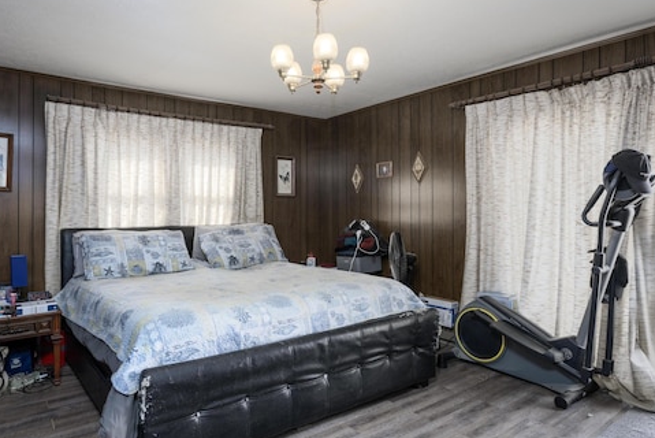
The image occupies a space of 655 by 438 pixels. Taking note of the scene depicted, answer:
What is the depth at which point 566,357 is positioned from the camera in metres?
3.16

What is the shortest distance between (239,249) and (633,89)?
335 cm

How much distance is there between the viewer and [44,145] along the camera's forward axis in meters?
3.64

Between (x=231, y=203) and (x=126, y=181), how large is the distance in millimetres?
1187

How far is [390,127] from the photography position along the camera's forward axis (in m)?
5.00

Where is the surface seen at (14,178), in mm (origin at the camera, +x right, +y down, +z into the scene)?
(-2767, -356, 3494)

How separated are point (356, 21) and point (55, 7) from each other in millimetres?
1928

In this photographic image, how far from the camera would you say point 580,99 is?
3.45 meters

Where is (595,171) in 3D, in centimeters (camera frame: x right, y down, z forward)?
(200, -36, 337)

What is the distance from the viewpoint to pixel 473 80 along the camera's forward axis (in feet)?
13.8

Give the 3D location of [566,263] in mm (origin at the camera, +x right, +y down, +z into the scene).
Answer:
(1860, 346, 3510)

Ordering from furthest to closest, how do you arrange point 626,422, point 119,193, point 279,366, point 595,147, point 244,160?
point 244,160 → point 119,193 → point 595,147 → point 626,422 → point 279,366

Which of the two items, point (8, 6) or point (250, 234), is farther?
point (250, 234)

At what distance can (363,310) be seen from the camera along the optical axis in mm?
2912

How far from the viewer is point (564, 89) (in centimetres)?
355

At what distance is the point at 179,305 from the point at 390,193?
10.6 ft

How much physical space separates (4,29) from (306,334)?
2.92 m

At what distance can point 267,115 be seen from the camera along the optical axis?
5253 mm

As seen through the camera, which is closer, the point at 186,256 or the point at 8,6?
the point at 8,6

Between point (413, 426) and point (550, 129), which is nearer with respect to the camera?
point (413, 426)

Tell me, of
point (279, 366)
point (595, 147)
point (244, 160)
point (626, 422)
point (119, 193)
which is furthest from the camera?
point (244, 160)

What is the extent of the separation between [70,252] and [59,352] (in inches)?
35.9

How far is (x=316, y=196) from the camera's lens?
575 centimetres
